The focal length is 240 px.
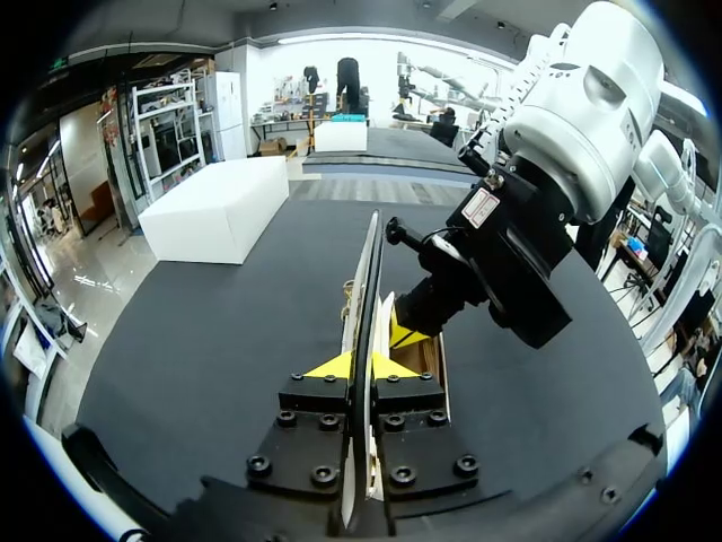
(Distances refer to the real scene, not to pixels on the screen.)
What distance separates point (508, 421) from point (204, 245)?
0.66 meters

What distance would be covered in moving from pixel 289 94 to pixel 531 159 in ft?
17.75

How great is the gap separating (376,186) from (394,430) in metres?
0.88

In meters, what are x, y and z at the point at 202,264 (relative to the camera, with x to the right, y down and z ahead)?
(-0.375, -0.010, 0.478)

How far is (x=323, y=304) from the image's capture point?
16.19 inches

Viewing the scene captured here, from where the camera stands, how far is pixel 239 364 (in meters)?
0.31

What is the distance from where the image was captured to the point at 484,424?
0.24 m

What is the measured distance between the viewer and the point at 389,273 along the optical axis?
0.48 m

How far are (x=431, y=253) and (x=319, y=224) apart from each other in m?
0.51

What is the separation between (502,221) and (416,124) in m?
5.13

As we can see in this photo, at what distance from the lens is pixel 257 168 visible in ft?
1.91

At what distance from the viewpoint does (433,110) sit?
3.97 m

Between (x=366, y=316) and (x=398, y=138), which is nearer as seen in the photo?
(x=366, y=316)

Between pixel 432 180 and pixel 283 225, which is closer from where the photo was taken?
pixel 283 225

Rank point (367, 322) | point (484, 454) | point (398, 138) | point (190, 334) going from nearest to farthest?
point (367, 322)
point (484, 454)
point (190, 334)
point (398, 138)

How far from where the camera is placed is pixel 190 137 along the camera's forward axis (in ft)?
7.99

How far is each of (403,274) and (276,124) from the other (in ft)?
17.76

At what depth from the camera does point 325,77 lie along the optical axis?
11.899ft

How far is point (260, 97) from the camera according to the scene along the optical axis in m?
3.77

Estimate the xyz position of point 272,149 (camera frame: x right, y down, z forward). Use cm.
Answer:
(-193.7, -262.3, 453.3)

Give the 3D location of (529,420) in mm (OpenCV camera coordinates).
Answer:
(252, 226, 234)

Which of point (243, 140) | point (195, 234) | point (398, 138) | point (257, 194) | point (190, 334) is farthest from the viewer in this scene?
point (243, 140)

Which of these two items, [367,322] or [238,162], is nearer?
[367,322]
